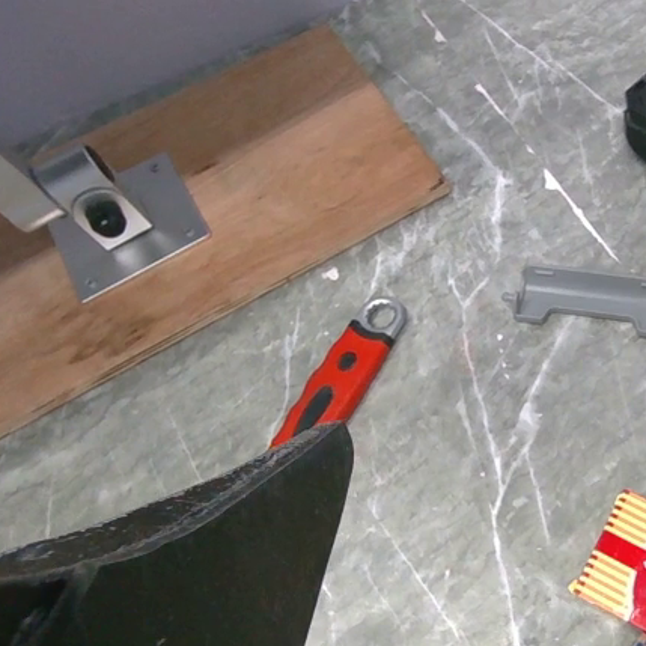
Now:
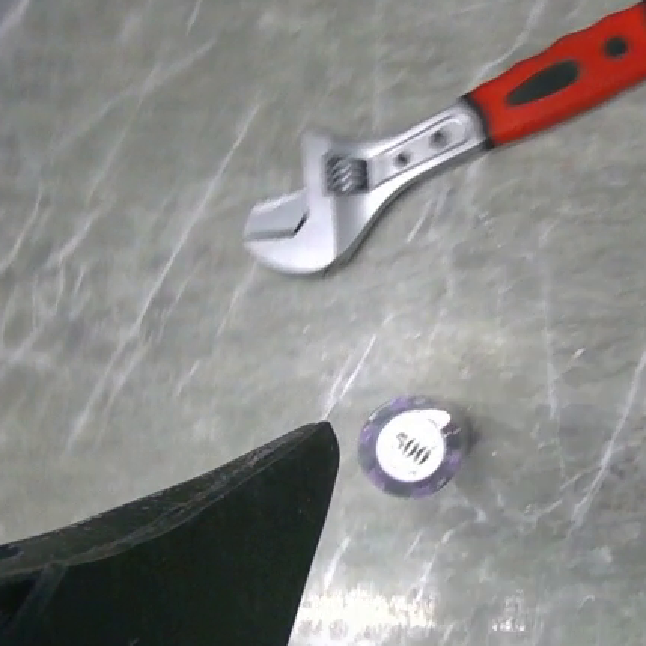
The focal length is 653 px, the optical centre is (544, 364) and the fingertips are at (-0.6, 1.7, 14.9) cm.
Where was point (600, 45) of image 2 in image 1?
[337, 366]
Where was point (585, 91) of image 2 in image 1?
[344, 398]
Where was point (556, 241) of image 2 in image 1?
[385, 507]
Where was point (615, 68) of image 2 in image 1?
[356, 372]
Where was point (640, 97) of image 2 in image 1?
[386, 378]
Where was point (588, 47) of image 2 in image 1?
[330, 371]
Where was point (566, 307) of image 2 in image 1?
[420, 546]
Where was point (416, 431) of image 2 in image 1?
out of view
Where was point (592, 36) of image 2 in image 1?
[329, 364]
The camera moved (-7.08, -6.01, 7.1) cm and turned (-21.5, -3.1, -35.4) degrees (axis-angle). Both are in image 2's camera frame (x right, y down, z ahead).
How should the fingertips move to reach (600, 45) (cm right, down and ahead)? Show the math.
In image 1: (337, 366)
Lens distortion: small
Without the rotation = (337, 366) rotated by (21.5, 3.1, 35.4) degrees = (473, 1)
Disparity in x = 473 - 600 = -127 px
Pixels from centre = 473 - 544 = -71 px
Depth = (focal length × move right - pixels from centre × move ahead) / disparity = (653 × (-7.08) - (-71) × 7.1) / (-127) = (-4623.24 - (-504.1)) / (-127) = -4119.14 / (-127) = 32.4 cm
Right of the camera = (x - centre x) × depth / focal length = (600 - 544) × 32.4 / 653 = 2.8 cm
Down from the camera = (y - centre y) × depth / focal length = (45 - 364) × 32.4 / 653 = -15.8 cm
Offset = (right, down, depth) - fingertips = (2.8, -15.8, 32.4) - (-0.6, 1.7, 14.9) = (3.4, -17.5, 17.5) cm
Between the fingers? no
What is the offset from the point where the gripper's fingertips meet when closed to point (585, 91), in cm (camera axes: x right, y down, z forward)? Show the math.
In image 1: (344, 398)
Lens distortion: small
Without the rotation = (344, 398) rotated by (21.5, 3.1, 35.4) degrees = (461, 38)
Disparity in x = 461 - 585 = -124 px
Pixels from centre = 461 - 544 = -83 px
Depth = (focal length × move right - pixels from centre × move ahead) / disparity = (653 × (-7.08) - (-83) × 7.1) / (-124) = (-4623.24 - (-589.3)) / (-124) = -4033.94 / (-124) = 32.5 cm
Right of the camera = (x - centre x) × depth / focal length = (585 - 544) × 32.5 / 653 = 2.0 cm
Down from the camera = (y - centre y) × depth / focal length = (91 - 364) × 32.5 / 653 = -13.6 cm
Offset = (right, down, depth) - fingertips = (2.0, -13.6, 32.5) - (-0.6, 1.7, 14.9) = (2.6, -15.3, 17.6) cm
Between the fingers? no
